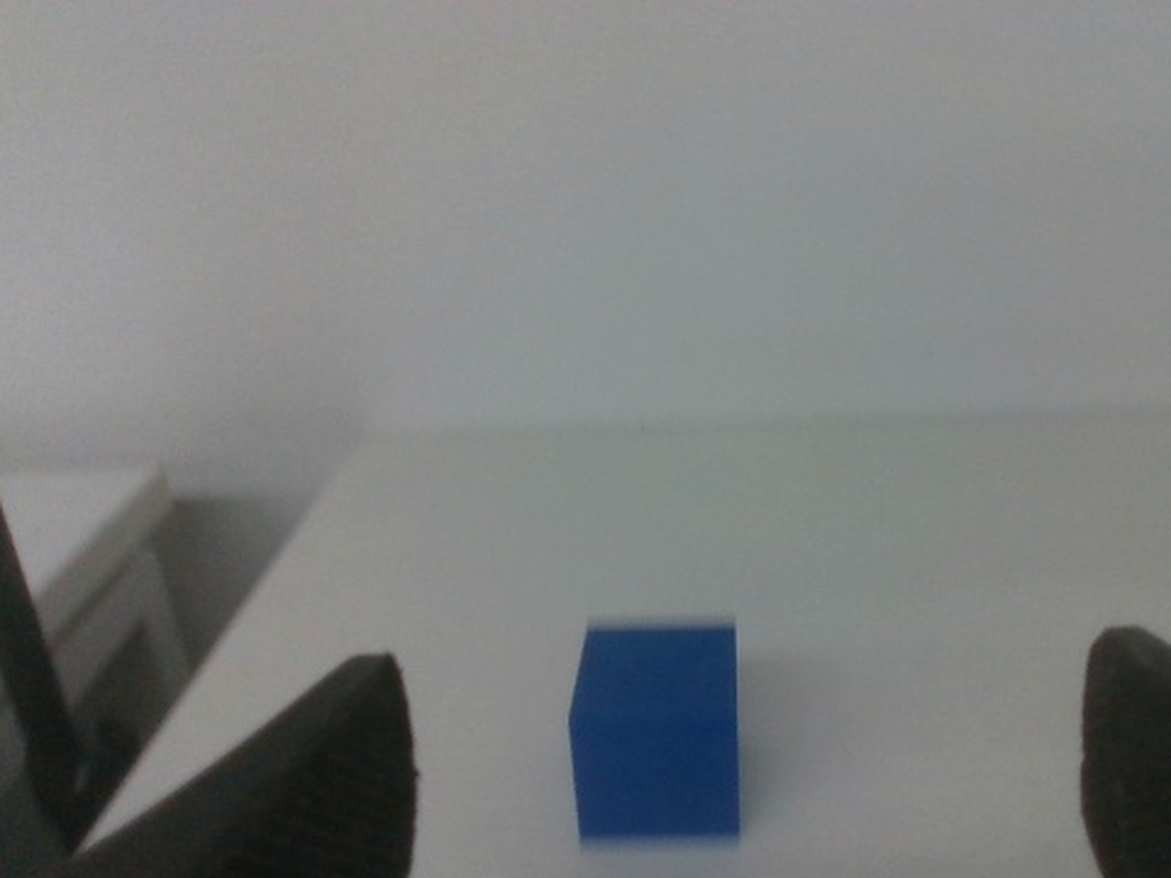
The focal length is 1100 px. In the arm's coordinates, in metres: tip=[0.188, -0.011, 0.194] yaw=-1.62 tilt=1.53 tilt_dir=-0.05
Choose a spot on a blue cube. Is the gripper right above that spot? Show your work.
Blue cube: pixel (657, 730)
Going straight down, the gripper lands: below the picture
Error right in the picture ≈ -0.023 m
Error up in the picture ≈ 0.163 m
Picture right, in the arm's axes = (cos(yaw), sin(yaw)) = (cos(-1.62), sin(-1.62)) = (-0.049, -0.999)
Picture up, in the arm's axes = (-sin(yaw), cos(yaw)) = (0.999, -0.049)
Move = error right × picture right + error up × picture up = -0.023 × (-0.049, -0.999) + 0.163 × (0.999, -0.049) = (0.164, 0.015) m
Target = tip + move = (0.188, -0.011) + (0.164, 0.015) = (0.352, 0.004) m
Distance to move = √(0.164² + 0.015²) = 0.165 m
Lined up (within 0.02 m)? 0.165 ≥ 0.02, so no
